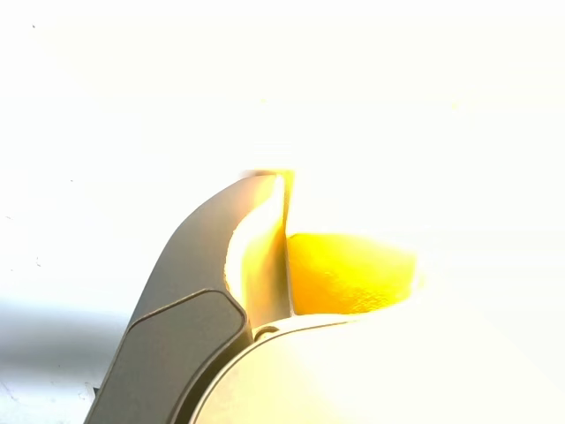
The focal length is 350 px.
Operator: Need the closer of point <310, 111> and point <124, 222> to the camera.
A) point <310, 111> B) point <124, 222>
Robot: A)
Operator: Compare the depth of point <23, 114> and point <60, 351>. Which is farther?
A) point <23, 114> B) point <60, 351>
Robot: B)
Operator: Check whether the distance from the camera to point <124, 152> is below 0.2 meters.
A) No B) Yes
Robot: B)
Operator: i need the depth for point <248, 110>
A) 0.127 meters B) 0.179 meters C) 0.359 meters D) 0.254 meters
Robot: A)
